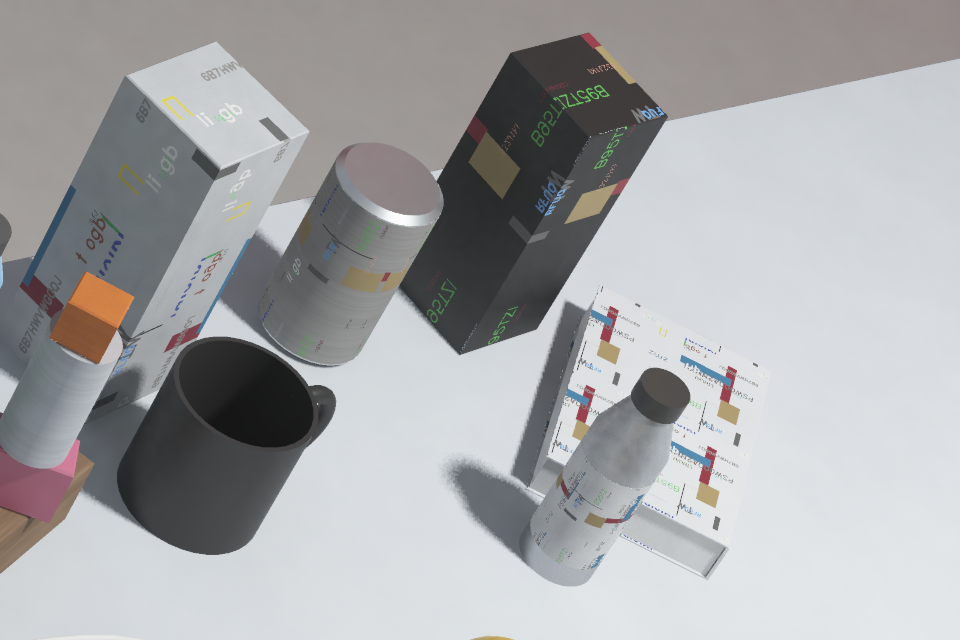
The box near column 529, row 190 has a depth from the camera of 2.30 m.
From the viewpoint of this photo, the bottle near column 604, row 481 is 2.21 m away.
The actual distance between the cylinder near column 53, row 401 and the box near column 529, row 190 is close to 0.41 m.
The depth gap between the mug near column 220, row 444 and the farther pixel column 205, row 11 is 1.67 m.
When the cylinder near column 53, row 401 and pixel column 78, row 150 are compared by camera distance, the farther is pixel column 78, row 150.
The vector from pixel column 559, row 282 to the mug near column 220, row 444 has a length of 0.35 m.
